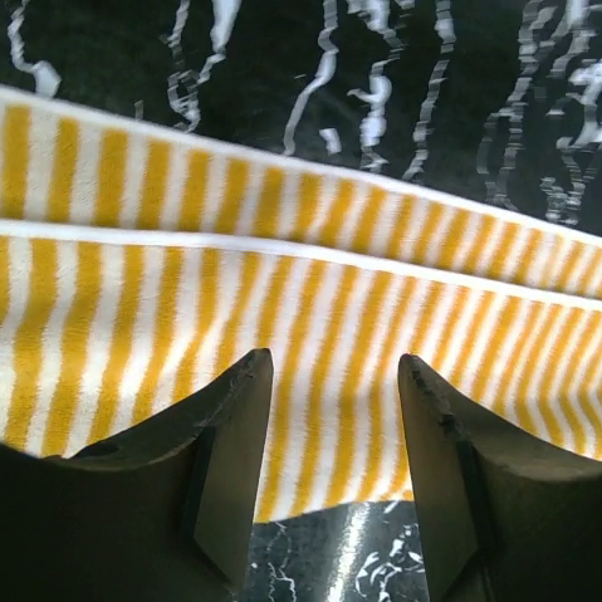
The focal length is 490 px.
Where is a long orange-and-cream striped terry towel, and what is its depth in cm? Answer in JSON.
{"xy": [120, 255], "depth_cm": 19.4}
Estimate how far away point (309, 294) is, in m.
0.226
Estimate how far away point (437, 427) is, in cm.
9.7
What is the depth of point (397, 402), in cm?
26.2
